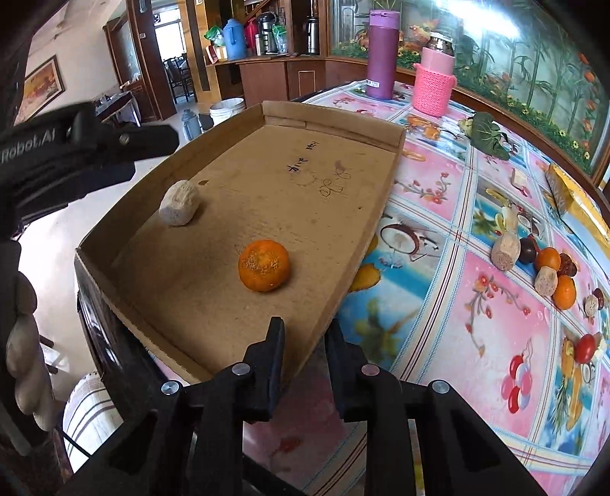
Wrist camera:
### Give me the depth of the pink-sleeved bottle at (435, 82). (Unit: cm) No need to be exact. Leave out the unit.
29

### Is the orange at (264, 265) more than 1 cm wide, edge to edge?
yes

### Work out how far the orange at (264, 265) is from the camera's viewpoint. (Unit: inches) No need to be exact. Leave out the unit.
5

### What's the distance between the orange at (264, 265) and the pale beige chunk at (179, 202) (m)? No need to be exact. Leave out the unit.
0.10

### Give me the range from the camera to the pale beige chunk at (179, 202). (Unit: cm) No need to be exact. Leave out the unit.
17

